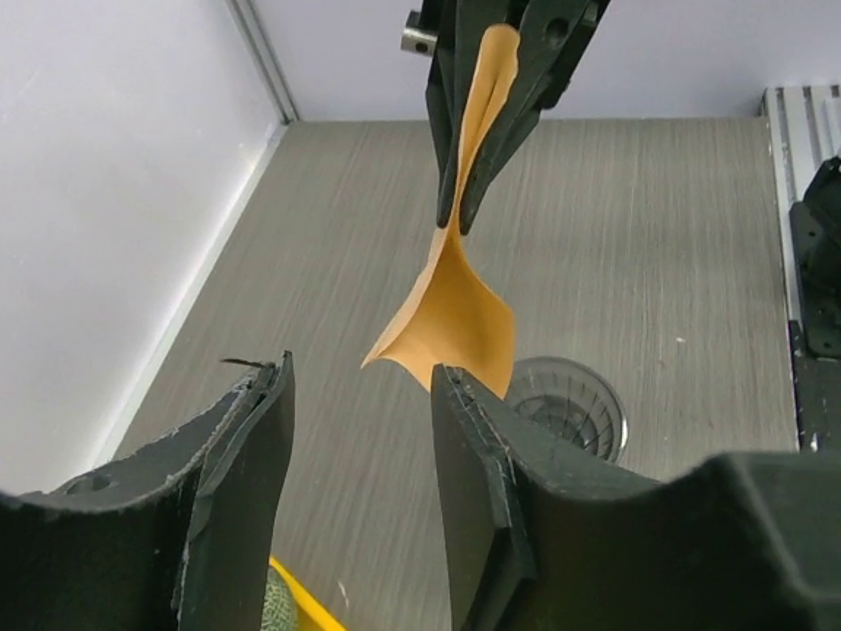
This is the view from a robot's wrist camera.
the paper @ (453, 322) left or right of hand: Right
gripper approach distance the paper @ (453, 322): 0.03 m
